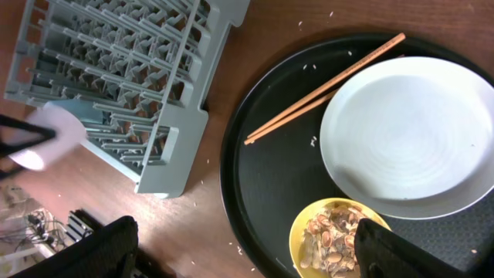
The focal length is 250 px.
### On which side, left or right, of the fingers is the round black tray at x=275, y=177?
The round black tray at x=275, y=177 is positioned to the gripper's right.

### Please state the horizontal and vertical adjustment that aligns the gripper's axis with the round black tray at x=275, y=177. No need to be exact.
Aligning the claw with the round black tray at x=275, y=177 in the gripper frame takes 0.04 metres to the right and 0.14 metres down.

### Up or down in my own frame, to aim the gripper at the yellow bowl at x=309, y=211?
In the gripper's own frame, the vertical direction toward the yellow bowl at x=309, y=211 is down.

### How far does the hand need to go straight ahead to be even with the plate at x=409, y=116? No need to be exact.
In the pointing direction, the distance still to close between the jaws and the plate at x=409, y=116 is 0.21 metres.

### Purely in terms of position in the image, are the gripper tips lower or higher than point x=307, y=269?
In the image, the gripper tips appear higher than point x=307, y=269.

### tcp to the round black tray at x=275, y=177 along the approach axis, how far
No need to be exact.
The axial distance from the jaws to the round black tray at x=275, y=177 is 0.25 metres.

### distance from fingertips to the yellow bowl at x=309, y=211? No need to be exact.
The yellow bowl at x=309, y=211 sits 0.25 metres from the gripper's fingertips.

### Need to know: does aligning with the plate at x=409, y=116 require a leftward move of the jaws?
No

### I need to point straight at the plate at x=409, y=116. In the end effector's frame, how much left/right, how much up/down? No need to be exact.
The sideways and vertical offset from the gripper's axis to the plate at x=409, y=116 is 0.20 metres to the right and 0.03 metres down.

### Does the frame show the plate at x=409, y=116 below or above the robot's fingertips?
The plate at x=409, y=116 appears above the robot's fingertips in the frame.

